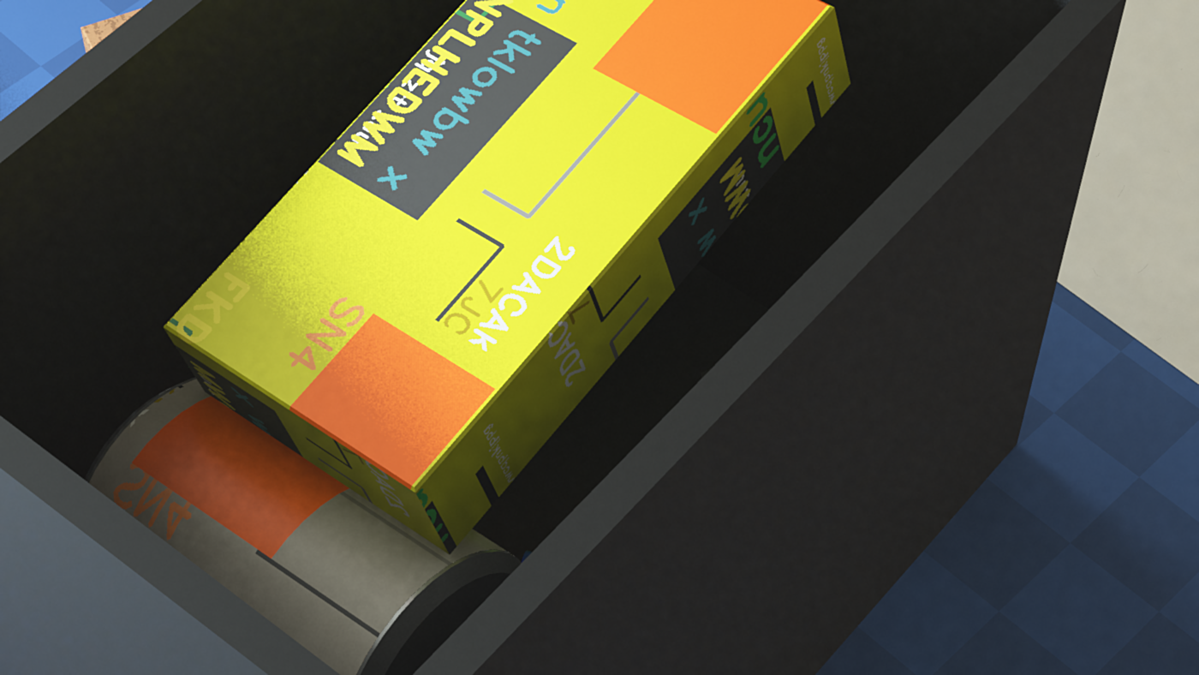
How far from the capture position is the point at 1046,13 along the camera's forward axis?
73.5 cm

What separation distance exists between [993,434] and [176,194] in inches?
11.03

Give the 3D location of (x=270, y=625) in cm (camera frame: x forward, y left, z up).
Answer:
(60.6, 7.4, -6.5)

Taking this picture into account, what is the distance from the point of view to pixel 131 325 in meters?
0.778

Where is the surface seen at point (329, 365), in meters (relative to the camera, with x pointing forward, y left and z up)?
(0.679, 0.069, -0.007)

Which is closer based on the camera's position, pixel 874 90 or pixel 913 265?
pixel 913 265

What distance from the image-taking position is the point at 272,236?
70.5cm

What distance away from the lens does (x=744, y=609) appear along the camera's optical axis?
0.745 meters

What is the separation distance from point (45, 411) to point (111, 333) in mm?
29

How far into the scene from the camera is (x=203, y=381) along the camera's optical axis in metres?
0.716

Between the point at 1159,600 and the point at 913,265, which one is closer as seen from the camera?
the point at 913,265

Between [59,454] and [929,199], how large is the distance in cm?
27.3

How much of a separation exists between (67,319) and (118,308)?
0.022m

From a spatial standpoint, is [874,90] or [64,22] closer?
[874,90]

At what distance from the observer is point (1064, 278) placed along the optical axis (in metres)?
1.741

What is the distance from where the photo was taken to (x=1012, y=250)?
2.523 feet

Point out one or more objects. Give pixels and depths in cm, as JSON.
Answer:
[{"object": "box", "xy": [501, 235], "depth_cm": 68.9}]

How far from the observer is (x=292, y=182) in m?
0.809
